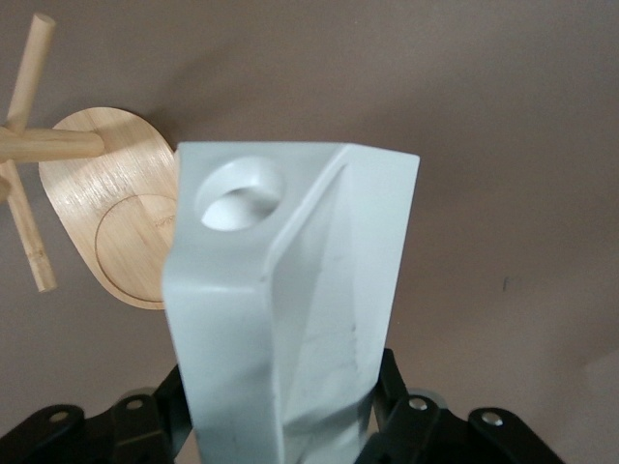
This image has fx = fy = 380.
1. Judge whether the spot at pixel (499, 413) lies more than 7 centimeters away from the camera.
Yes
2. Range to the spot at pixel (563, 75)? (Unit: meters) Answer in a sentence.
From the viewpoint of this photo, the spot at pixel (563, 75) is 0.423 meters away.
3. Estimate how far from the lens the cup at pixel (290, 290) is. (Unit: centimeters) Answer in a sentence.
The depth of the cup at pixel (290, 290) is 9.4 centimeters.
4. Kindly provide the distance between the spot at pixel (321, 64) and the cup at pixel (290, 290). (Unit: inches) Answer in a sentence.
As the crow flies, the spot at pixel (321, 64) to the cup at pixel (290, 290) is 13.8 inches.
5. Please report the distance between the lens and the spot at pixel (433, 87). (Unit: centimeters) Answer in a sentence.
Looking through the camera, the spot at pixel (433, 87) is about 40.7 centimeters away.
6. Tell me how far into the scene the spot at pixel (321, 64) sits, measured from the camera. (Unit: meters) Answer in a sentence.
The spot at pixel (321, 64) is at a depth of 0.386 meters.
